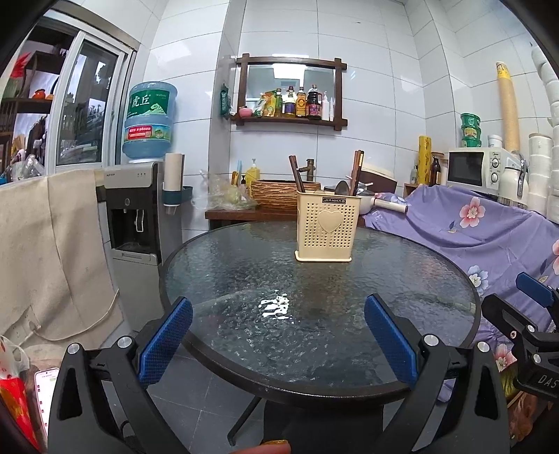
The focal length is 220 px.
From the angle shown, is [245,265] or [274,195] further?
[274,195]

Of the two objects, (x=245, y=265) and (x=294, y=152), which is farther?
(x=294, y=152)

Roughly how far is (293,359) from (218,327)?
0.368ft

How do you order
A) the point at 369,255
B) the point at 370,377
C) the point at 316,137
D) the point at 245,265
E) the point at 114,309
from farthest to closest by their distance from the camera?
the point at 316,137 > the point at 114,309 > the point at 369,255 > the point at 245,265 > the point at 370,377

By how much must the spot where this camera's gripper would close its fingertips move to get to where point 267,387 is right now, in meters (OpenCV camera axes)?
(-0.012, 0.117, 0.044)

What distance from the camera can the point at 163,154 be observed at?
2.981 ft

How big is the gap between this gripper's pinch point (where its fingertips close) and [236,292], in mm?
243

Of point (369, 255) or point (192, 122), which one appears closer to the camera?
point (369, 255)

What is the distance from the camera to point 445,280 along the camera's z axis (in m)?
0.384

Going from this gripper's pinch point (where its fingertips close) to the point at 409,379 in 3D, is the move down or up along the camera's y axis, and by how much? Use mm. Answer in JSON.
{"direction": "down", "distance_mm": 19}

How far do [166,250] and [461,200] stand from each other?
1.530 m

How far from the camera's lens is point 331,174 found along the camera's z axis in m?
1.410

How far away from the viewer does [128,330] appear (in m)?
0.965

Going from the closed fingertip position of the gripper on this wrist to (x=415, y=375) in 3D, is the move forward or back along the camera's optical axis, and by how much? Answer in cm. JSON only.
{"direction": "back", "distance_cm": 7.8}

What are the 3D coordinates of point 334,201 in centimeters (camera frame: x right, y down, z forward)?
(11.8, -7.3, 44.8)

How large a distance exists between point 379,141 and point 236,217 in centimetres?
114.2

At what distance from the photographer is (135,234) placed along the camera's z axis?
2.878 ft

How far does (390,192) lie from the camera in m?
1.194

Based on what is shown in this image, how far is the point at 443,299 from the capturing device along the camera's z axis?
31.5 cm

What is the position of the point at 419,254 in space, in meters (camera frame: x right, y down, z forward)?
(0.425, 0.059, 0.551)

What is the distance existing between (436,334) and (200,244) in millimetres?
578

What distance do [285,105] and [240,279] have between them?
1228mm

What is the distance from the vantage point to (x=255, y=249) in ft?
1.837

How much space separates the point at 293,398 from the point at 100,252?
3.600ft

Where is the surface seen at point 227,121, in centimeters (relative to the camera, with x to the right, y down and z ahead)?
(-33.8, -74.1, 123.4)

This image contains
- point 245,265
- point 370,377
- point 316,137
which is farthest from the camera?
point 316,137

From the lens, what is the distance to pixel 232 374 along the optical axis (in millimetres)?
190
